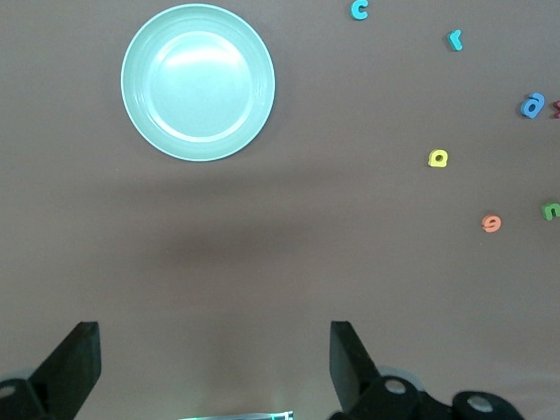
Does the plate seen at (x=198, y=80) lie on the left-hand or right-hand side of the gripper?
left
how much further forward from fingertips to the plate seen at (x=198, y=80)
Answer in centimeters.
36.7
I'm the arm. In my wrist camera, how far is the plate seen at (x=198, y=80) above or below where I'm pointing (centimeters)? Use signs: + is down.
-16.6
